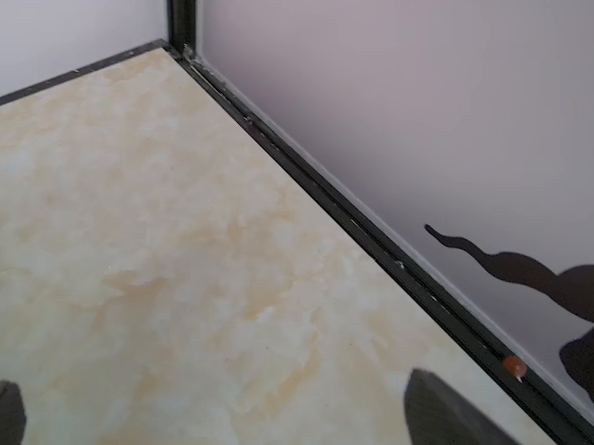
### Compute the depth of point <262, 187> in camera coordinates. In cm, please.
38.1 centimeters

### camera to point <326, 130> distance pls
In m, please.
0.424 meters

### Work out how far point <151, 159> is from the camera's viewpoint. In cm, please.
37.1 centimeters

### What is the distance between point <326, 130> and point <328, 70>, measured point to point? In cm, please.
6.1 centimeters

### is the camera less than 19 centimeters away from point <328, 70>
no

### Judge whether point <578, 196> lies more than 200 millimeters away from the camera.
yes

